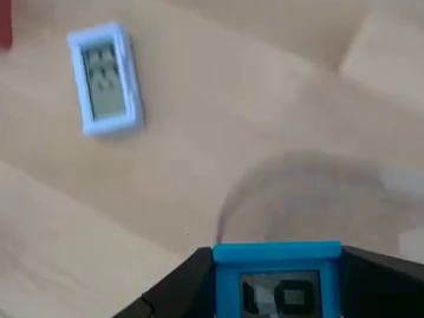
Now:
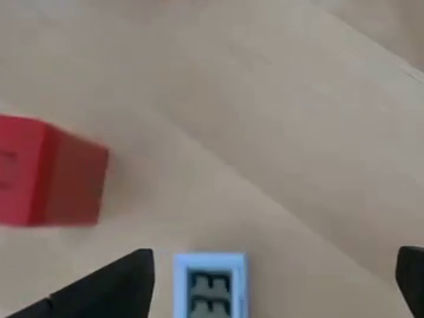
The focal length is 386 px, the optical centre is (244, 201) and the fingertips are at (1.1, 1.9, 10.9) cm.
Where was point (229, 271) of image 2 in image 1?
[111, 39]
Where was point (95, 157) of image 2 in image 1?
out of view
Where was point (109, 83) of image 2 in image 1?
out of view
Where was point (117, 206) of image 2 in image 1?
[26, 32]
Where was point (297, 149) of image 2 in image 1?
out of view
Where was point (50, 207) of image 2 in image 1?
out of view
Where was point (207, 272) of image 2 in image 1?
[96, 46]
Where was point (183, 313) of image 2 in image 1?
[84, 82]
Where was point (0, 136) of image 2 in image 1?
out of view
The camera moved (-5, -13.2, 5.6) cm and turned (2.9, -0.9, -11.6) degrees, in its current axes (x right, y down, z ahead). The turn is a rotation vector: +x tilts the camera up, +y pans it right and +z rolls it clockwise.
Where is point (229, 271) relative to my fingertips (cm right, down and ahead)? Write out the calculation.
In image 1: (111, 39)
Lens distortion: small
Without the rotation = (111, 39) rotated by (-2.9, 0.9, 11.6) degrees = (153, 40)
Disparity in y = 40 - 271 = -231 px
Pixels from centre = 40 - 201 = -161 px
Depth = (focal length * move down - pixels from centre * move ahead) / disparity = (386 * (-13.2) - (-161) * 5.6) / (-231) = (-5095.2 - (-901.6)) / (-231) = -4193.6 / (-231) = 18.2 cm
Right of the camera = (x - centre x) * depth / focal length = (229 - 244) * 18.2 / 386 = -0.7 cm
Down from the camera = (y - centre y) * depth / focal length = (271 - 201) * 18.2 / 386 = 3.3 cm
Offset = (right, down, depth) - fingertips = (-0.7, 3.3, 18.2) - (1.1, 1.9, 10.9) = (-1.8, 1.4, 7.3) cm
Would closing now pinch that exact spot? no
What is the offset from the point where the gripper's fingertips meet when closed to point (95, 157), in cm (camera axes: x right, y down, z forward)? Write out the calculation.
In image 1: out of view, so can't triangulate
Depth: about 19.5 cm
Right of the camera = (x - centre x) * depth / focal length = (95 - 244) * 19.5 / 386 = -7.5 cm
Down from the camera = (y - centre y) * depth / focal length = (157 - 201) * 19.5 / 386 = -2.2 cm
Offset = (right, down, depth) - fingertips = (-7.5, -2.2, 19.5) - (1.1, 1.9, 10.9) = (-8.6, -4.1, 8.6) cm
Would closing now pinch that exact spot? no
